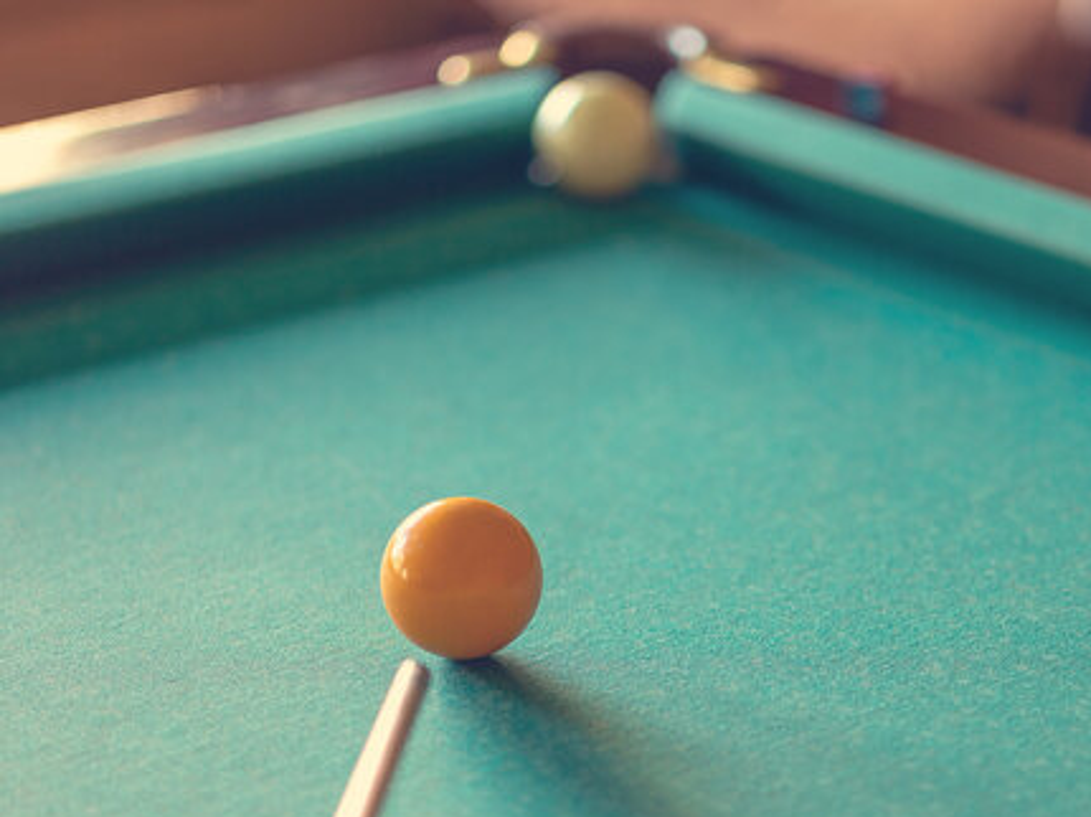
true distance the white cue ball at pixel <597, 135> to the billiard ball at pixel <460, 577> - 19.3 inches
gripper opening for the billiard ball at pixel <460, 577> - 2.5 inches
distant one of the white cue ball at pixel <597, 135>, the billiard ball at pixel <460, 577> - the white cue ball
